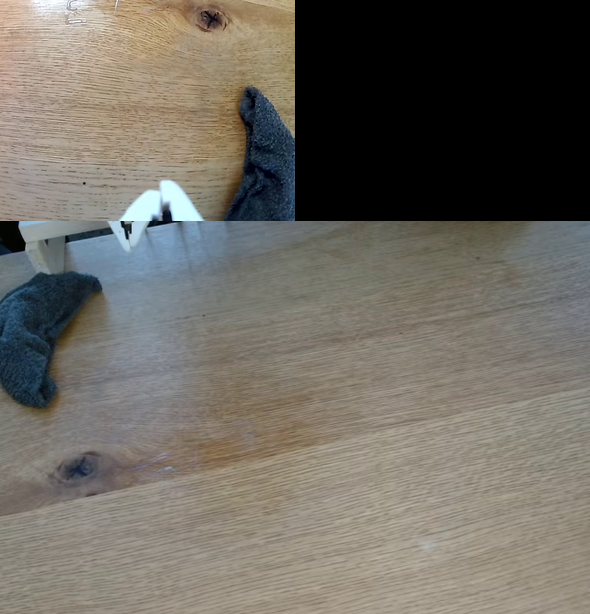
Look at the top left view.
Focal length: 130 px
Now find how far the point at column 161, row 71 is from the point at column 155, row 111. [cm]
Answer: 3.8
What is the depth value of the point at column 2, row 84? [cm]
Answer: 10.0
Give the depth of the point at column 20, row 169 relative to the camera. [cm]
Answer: 9.3
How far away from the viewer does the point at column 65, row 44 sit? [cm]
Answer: 11.2
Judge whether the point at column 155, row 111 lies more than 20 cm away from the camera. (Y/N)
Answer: N
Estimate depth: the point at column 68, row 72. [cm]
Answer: 10.9
